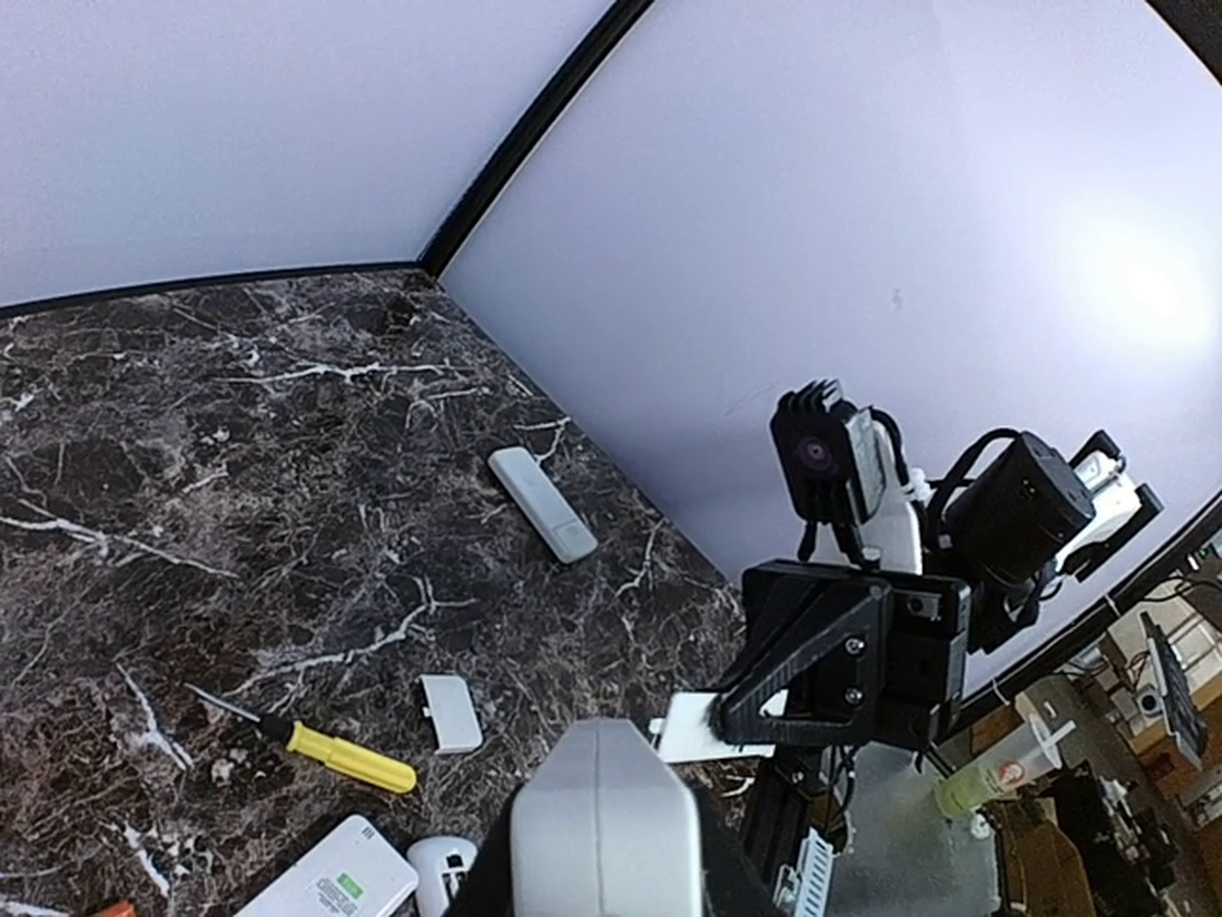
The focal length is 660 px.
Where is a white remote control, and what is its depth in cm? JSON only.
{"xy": [516, 467], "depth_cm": 64.9}
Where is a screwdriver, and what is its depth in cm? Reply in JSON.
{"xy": [340, 755], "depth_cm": 33.0}
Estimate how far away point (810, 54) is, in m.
0.665
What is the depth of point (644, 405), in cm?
87.3
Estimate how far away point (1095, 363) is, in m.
0.629
